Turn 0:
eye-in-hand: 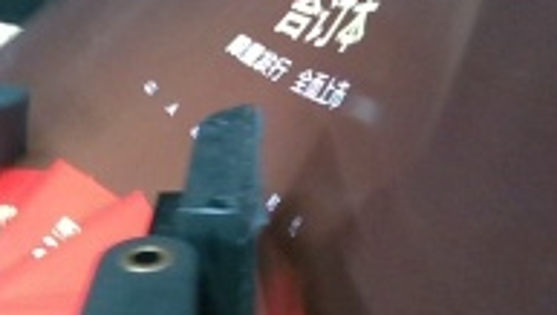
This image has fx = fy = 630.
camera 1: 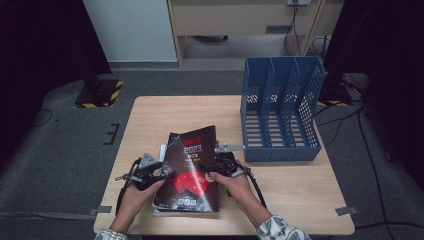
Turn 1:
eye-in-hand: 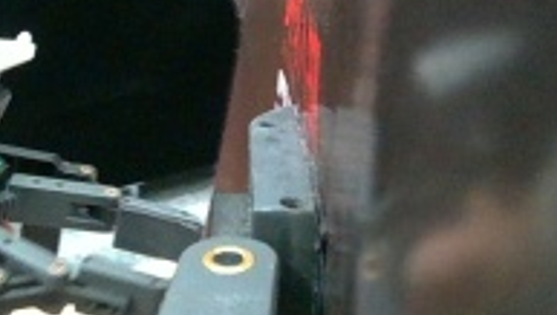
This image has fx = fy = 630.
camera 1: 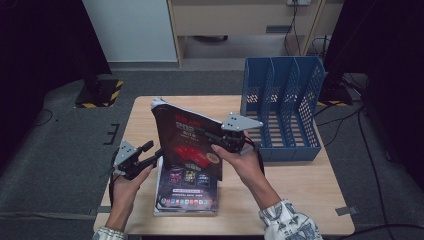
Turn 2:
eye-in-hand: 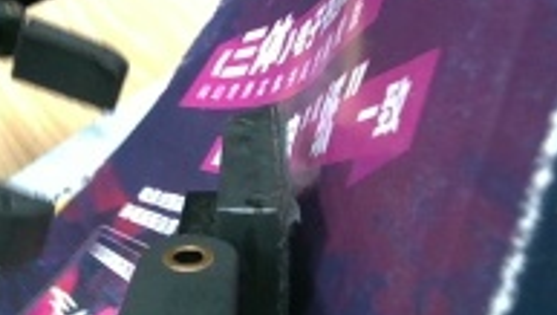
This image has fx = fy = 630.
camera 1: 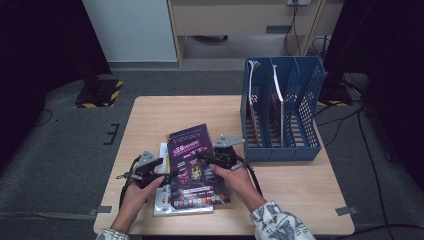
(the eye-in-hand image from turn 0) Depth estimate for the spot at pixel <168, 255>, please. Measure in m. ~0.071 m
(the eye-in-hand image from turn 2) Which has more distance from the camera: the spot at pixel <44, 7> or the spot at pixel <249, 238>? The spot at pixel <44, 7>
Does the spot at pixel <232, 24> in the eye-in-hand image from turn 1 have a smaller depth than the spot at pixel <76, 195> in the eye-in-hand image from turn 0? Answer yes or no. No
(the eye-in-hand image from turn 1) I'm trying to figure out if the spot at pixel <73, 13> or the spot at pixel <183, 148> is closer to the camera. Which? The spot at pixel <73, 13>
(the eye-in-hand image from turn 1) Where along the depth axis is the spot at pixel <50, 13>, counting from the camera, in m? ~1.232 m
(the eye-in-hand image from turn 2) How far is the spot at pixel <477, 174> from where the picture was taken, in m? ~0.054 m
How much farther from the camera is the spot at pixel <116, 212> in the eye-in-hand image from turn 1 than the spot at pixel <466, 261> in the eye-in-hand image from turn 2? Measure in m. 0.239 m
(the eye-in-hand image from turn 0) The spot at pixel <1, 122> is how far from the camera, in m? ~0.158 m
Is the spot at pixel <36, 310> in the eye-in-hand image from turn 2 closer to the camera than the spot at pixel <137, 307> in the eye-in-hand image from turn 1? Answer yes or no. Yes
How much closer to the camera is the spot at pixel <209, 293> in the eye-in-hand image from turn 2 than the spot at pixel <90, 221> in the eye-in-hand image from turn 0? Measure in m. 0.067 m
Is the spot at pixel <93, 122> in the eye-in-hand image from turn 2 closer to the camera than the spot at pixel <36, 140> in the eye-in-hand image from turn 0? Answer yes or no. No
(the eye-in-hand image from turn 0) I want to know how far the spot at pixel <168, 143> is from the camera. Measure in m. ~0.144 m
